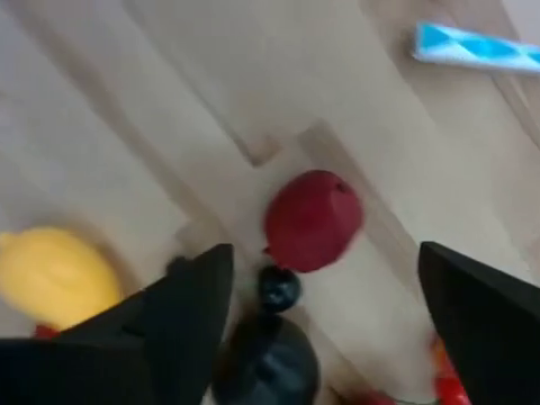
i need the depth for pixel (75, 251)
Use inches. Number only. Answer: 6.9
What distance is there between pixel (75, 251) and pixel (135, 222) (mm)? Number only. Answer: 32
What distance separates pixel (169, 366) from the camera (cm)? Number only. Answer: 6.7
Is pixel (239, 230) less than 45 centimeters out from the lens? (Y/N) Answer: Y.
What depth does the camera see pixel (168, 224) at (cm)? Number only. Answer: 19.8
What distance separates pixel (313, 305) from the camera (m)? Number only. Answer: 0.206
